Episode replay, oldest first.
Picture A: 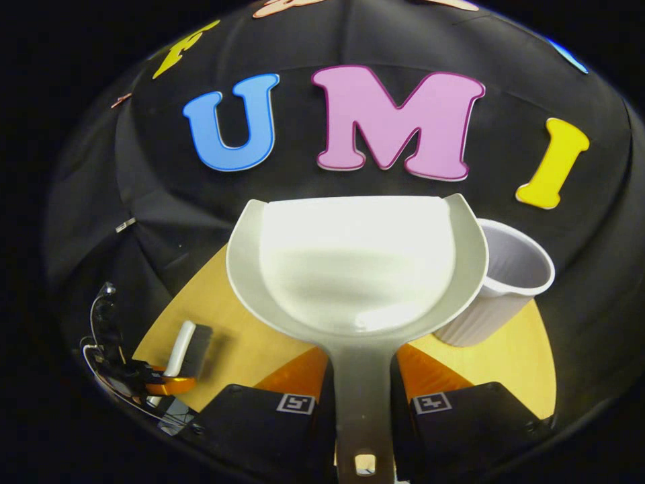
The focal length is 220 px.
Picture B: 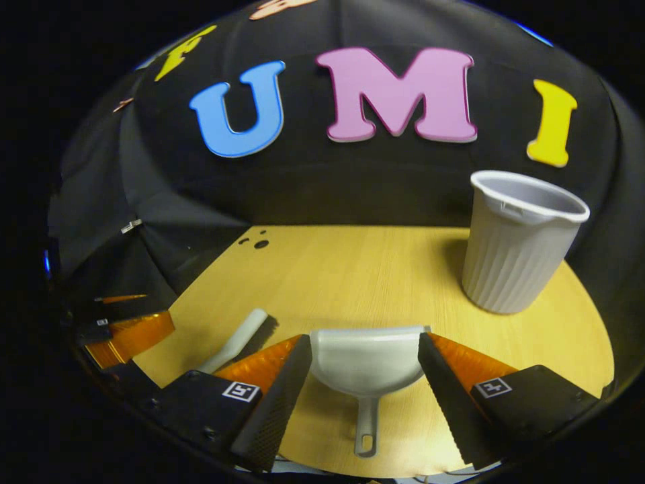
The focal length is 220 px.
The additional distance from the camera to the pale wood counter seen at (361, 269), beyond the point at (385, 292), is 77 mm.
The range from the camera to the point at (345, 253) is 553 mm.
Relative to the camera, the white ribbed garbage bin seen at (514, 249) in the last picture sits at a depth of 206 mm.
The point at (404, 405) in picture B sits 190 mm from the camera.
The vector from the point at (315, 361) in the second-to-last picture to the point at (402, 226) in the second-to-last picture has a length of 142 mm.
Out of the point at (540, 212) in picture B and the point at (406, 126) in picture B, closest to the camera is the point at (540, 212) in picture B.
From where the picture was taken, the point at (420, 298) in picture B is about 378 mm away.
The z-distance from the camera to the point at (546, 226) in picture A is 243 mm.
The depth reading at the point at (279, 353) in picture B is 112 mm.
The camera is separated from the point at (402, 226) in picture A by 180 mm.
